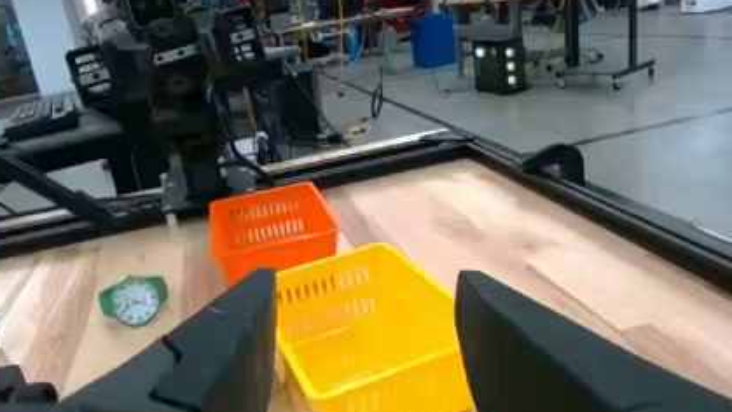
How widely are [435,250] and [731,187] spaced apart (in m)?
2.62

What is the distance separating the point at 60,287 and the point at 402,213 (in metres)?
0.39

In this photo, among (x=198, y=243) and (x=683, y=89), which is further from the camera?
(x=683, y=89)

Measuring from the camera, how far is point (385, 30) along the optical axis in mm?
4727

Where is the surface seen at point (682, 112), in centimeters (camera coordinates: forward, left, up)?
(371.2, -195.6, 58.3)

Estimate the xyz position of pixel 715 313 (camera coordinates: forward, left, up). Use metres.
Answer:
(0.414, -0.239, -0.074)

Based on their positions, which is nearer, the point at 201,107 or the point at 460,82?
the point at 201,107

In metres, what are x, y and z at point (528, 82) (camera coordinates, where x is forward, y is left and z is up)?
(4.821, -1.326, 1.017)

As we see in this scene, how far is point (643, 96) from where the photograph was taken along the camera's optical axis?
4179 mm

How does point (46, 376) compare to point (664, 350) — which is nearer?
point (664, 350)

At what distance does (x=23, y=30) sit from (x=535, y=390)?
4566 millimetres

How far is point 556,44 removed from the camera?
16.401 feet

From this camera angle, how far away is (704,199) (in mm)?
2594

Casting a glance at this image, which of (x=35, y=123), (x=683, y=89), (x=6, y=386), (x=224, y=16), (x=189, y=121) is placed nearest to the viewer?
(x=6, y=386)

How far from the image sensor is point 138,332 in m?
0.48

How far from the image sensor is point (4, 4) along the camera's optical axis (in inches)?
144.92

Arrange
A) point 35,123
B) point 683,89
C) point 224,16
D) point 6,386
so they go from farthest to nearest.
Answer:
point 683,89, point 35,123, point 224,16, point 6,386

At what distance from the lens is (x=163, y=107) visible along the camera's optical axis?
2.149ft

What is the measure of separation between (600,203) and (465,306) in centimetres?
52.4

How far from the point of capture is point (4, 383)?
0.36 meters

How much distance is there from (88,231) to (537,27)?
194.25 inches

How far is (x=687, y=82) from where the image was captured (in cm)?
434.4

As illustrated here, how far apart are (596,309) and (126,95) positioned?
1.396 feet
